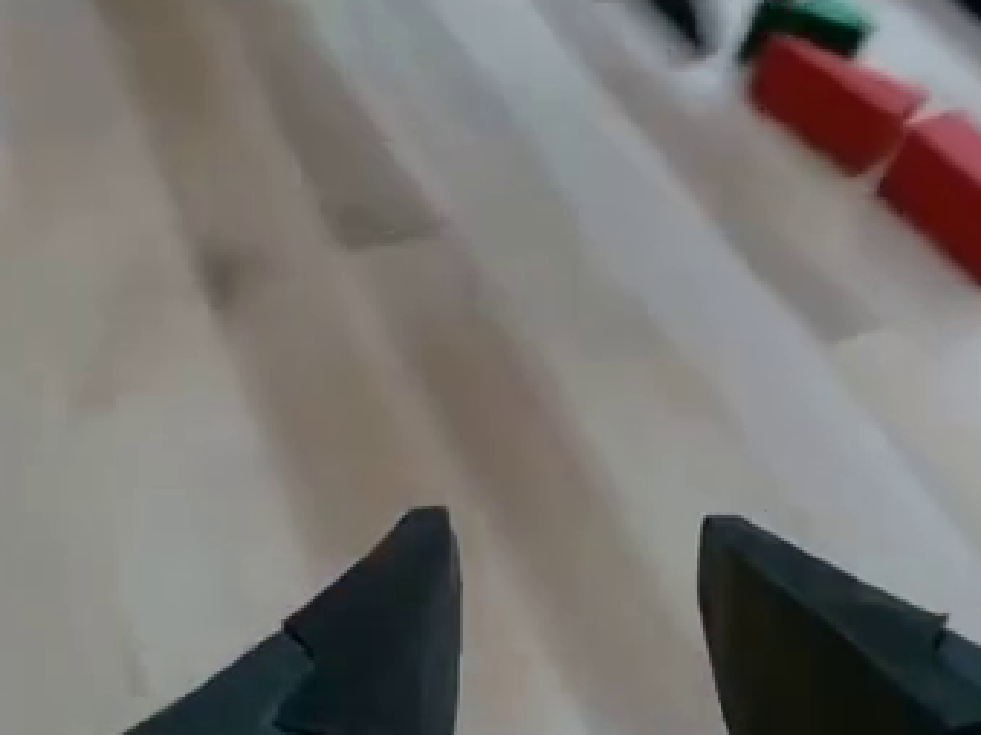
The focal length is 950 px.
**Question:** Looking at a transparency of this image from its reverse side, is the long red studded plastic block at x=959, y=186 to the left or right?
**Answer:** Left.

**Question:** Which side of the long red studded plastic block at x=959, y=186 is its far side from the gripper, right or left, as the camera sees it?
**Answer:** Right.

